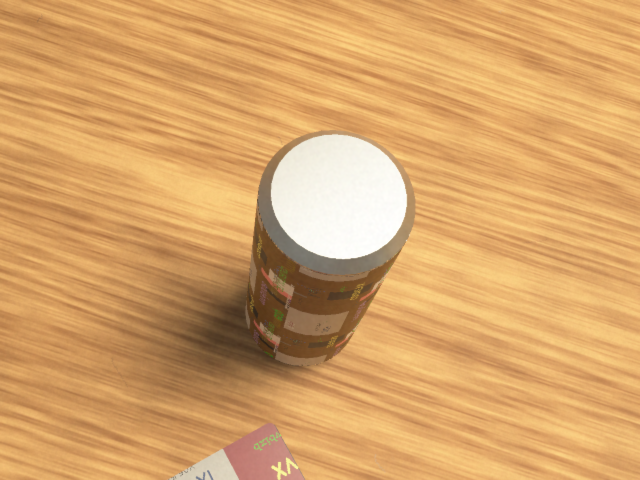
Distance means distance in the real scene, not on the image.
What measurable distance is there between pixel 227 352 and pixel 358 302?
0.104m

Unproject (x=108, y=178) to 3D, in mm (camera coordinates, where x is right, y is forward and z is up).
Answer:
(-105, 406, 31)

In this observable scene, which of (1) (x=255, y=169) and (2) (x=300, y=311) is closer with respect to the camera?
(2) (x=300, y=311)

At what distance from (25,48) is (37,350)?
0.164m

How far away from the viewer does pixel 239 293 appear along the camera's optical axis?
391mm

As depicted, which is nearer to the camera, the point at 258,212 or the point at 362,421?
the point at 258,212

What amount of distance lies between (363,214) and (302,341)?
90mm

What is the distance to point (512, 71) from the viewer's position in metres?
0.459

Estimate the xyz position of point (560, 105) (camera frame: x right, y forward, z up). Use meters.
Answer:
(0.134, 0.454, 0.075)

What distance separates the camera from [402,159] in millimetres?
429

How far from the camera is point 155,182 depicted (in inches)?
16.05

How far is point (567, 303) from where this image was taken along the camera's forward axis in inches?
16.11

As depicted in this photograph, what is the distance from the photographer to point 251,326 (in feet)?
1.211

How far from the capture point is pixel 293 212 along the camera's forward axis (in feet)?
0.864

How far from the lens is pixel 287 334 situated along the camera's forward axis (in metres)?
0.334

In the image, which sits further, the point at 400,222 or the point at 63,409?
the point at 63,409

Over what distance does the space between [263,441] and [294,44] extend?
21.5 centimetres
